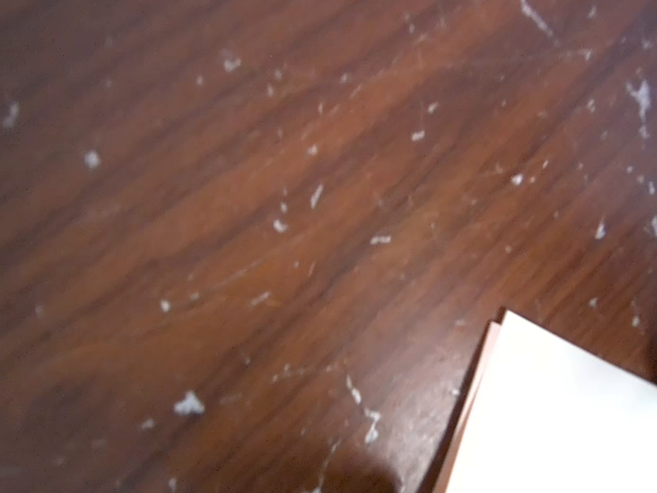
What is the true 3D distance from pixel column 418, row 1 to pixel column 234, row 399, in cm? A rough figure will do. 10
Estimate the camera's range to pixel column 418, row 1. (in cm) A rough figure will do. 9
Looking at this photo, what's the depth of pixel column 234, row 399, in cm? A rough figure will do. 9
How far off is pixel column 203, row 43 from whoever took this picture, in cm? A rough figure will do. 9
